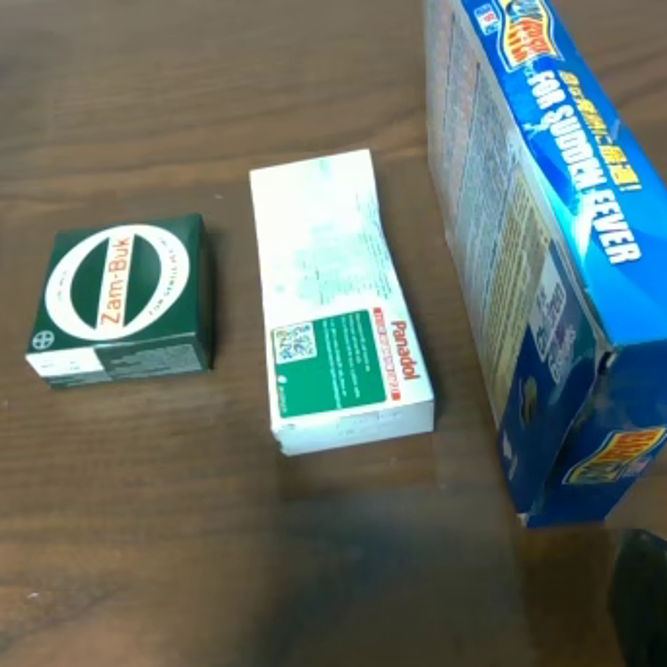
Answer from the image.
**Question:** What advance is still needed to bring the fingertips level with the green Zam-Buk box at pixel (123, 317)?
**Answer:** 13.8 cm

**Question:** left or right for the green Zam-Buk box at pixel (123, 317)
**Answer:** left

**Question:** i need the depth for the white-green Panadol box at pixel (349, 376)
**Answer:** 20.1 cm

**Question:** Would you say the white-green Panadol box at pixel (349, 376) is left or right of the gripper?
**Answer:** right

